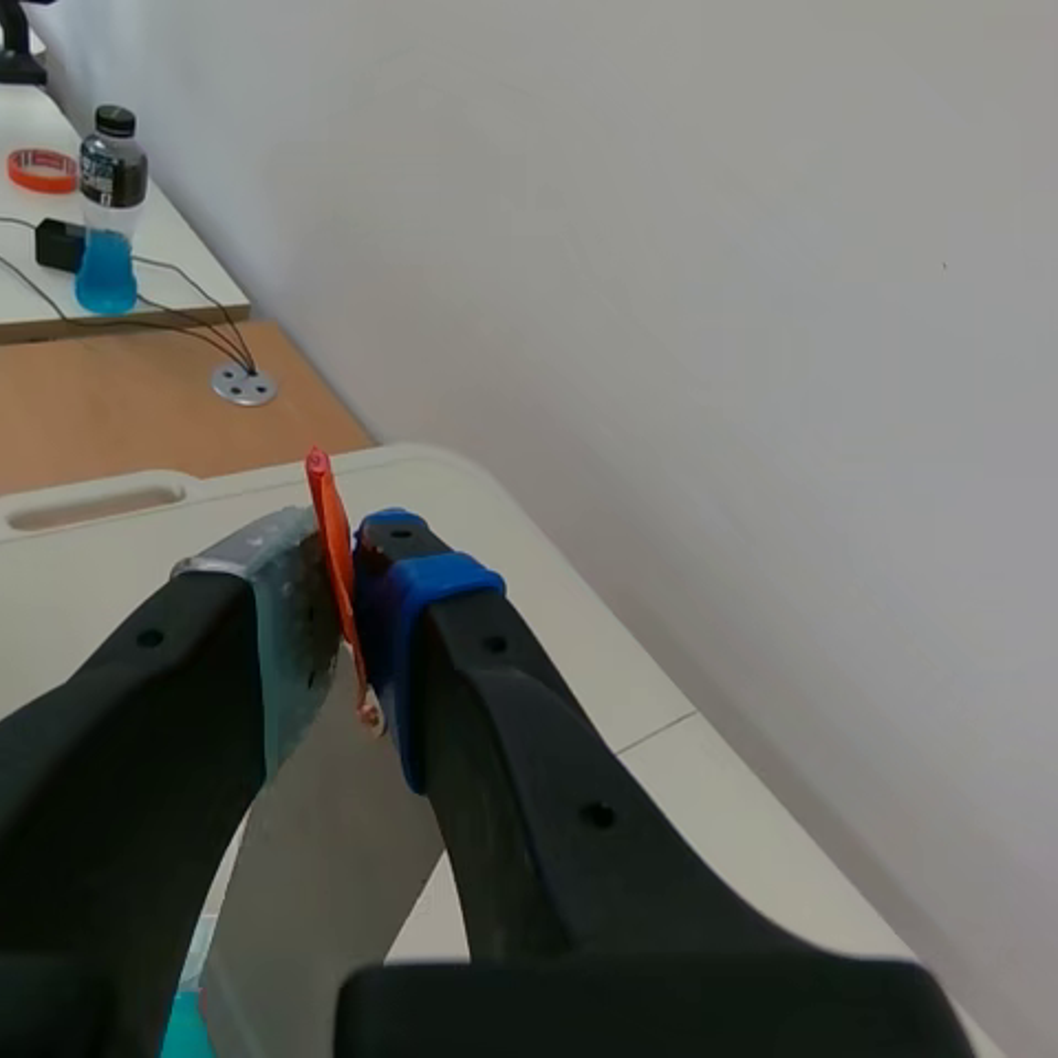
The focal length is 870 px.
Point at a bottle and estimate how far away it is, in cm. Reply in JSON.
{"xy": [113, 159], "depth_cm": 85.6}
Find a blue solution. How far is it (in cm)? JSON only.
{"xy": [106, 287], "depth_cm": 96.2}
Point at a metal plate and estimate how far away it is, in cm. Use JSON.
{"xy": [239, 386], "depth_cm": 96.1}
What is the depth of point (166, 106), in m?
1.18
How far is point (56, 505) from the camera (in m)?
0.50
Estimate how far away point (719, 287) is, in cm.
60.2
